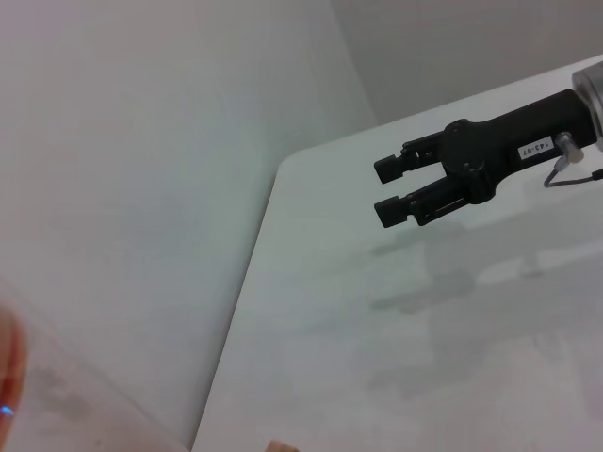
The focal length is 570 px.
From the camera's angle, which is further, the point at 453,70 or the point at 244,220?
the point at 453,70

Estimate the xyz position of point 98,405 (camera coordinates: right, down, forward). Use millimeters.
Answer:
(-100, 91, 296)

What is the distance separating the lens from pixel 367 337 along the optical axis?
342mm

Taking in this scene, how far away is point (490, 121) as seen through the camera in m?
0.272

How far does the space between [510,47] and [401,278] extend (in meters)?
0.442

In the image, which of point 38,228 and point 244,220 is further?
point 244,220

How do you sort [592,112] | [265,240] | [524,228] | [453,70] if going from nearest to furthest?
[592,112] → [524,228] → [265,240] → [453,70]

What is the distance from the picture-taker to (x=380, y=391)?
0.313 metres

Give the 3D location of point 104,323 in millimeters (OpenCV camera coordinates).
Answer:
(-102, 51, 310)

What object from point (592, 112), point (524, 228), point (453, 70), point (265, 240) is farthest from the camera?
point (453, 70)

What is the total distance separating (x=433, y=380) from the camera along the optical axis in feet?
0.996

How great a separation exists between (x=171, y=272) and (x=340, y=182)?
0.168m

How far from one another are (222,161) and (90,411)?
0.226 m

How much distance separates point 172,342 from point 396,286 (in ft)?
0.473

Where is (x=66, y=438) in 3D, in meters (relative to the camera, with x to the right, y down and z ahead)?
(-0.107, 0.099, 0.273)

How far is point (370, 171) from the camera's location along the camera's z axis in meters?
0.462

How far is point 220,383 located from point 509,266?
7.50 inches

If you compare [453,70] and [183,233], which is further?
[453,70]

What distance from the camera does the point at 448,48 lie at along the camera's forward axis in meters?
0.697

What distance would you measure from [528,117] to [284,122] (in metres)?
0.343

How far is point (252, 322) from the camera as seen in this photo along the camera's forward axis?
0.395 m

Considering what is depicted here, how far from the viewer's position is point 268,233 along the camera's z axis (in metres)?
0.463

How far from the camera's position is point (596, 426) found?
0.254 metres
